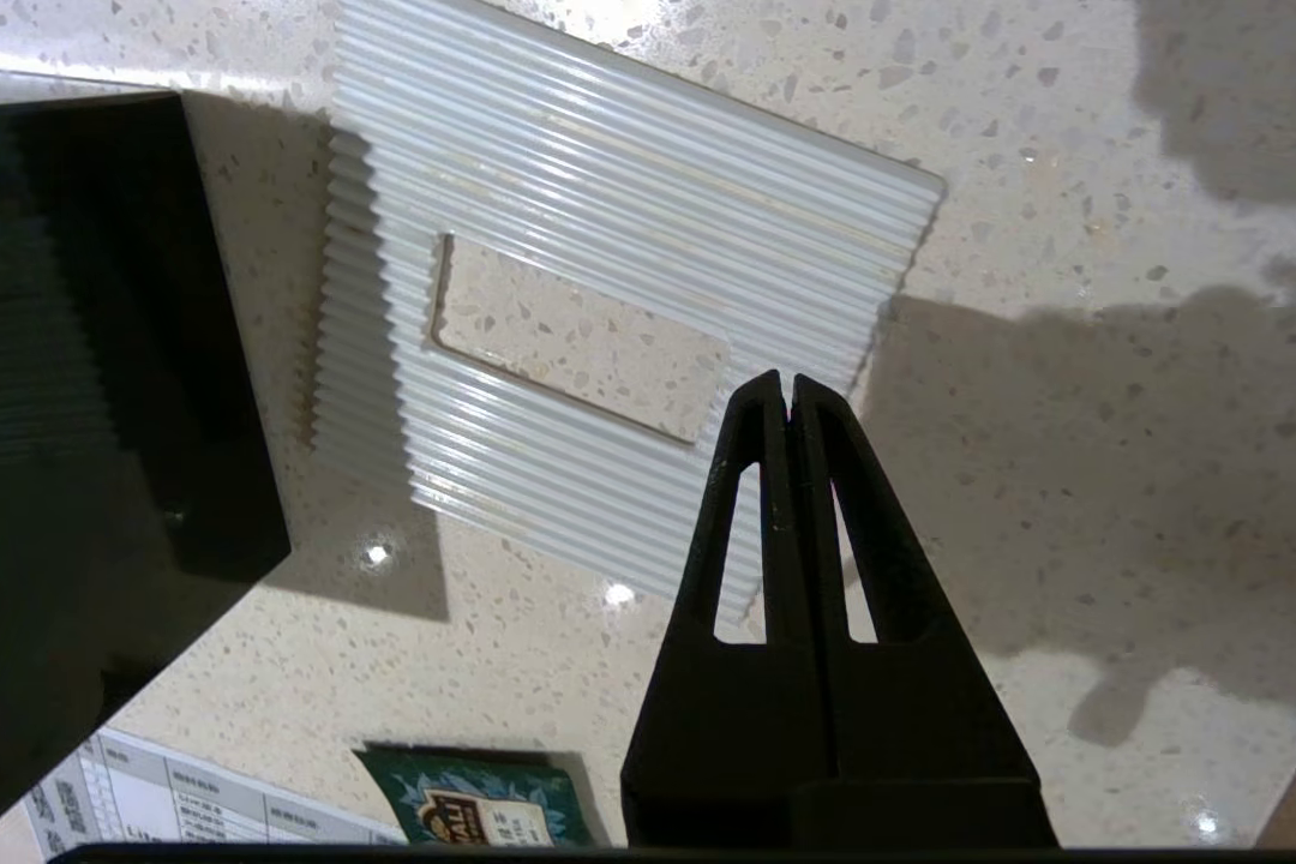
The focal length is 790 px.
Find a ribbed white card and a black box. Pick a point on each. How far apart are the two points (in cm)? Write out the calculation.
Ribbed white card: at (623, 240), depth ≈ 17.2 cm
Black box: at (83, 397), depth ≈ 16.6 cm
Difference in the image plane ≈ 12.0 cm
Depth difference = 17.2 - 16.6 = 0.6 cm
Straight-line distance = sqrt(difference in the image plane^2 + depth difference^2) = sqrt(12.0^2 + 0.6^2) = 12.0 cm
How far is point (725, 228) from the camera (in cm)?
16.6
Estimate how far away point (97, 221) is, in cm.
16.4
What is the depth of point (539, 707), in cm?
24.8
